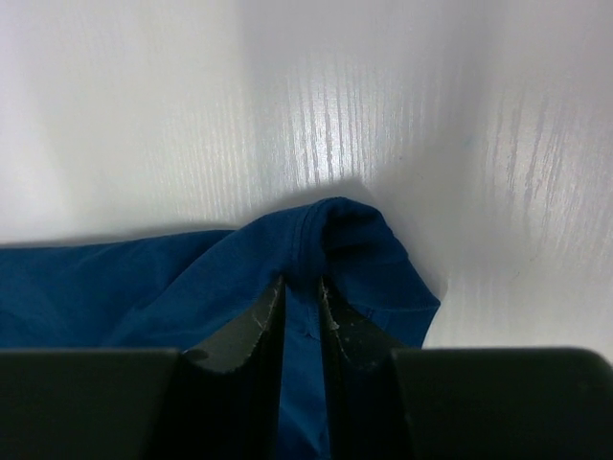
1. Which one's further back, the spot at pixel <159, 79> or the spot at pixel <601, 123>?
The spot at pixel <159, 79>.
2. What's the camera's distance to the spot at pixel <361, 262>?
6.0 inches.
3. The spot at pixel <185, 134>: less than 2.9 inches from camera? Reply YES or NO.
NO.
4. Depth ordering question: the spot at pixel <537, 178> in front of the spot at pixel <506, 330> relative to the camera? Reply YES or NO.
YES.
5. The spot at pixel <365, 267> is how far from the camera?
6.0 inches.
